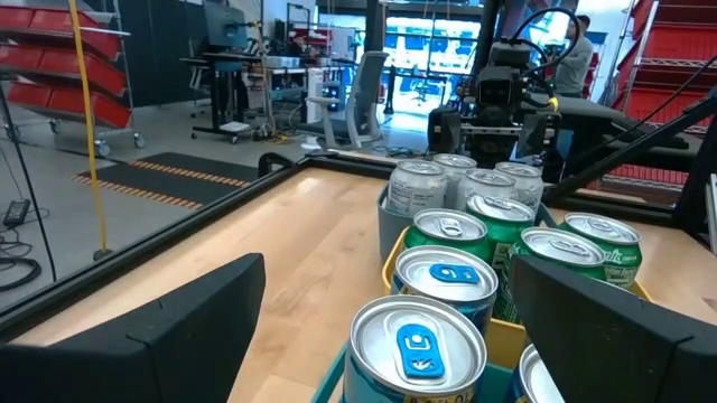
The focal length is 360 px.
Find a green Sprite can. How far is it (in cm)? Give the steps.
Position in the image: (616, 236)
Edge pixels: (585, 213), (636, 272)
Span in the image = sqrt((636 - 585)^2 + (272 - 213)^2) = 78 px
Actual span ≈ 6.1 cm
Distance = focal length * actual span / span in the image = 360 * 6.1 / 78 = 28.2 cm
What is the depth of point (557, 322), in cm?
8.7
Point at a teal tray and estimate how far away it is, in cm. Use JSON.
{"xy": [496, 375], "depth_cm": 25.8}
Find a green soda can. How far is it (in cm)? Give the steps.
Position in the image: (444, 227)
Edge pixels: (410, 226), (487, 238)
Span in the image = sqrt((487 - 410)^2 + (238 - 226)^2) = 78 px
Actual span ≈ 5.7 cm
Distance = focal length * actual span / span in the image = 360 * 5.7 / 78 = 26.3 cm
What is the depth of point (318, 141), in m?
3.448
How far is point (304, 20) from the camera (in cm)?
443.2
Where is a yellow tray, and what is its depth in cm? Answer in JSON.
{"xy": [506, 339], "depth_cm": 25.5}
